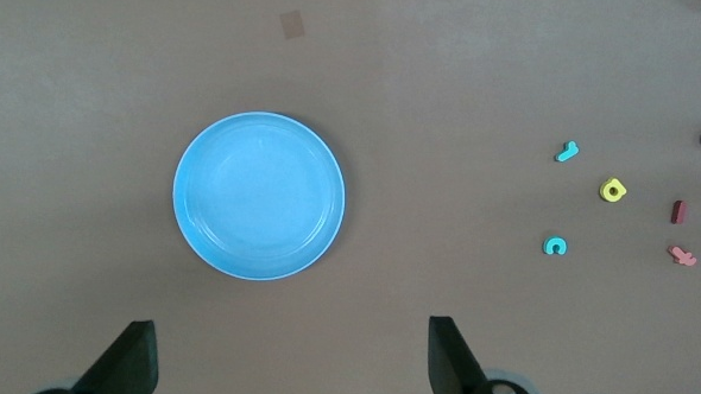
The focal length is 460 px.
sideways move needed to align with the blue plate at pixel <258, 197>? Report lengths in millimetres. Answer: Should be 69 millimetres left.
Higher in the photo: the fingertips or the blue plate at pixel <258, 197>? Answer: The blue plate at pixel <258, 197> is higher in the photo.
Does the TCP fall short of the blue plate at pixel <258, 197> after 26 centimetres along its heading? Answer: yes
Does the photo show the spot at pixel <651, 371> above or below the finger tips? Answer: In the photo, the spot at pixel <651, 371> is below the finger tips.
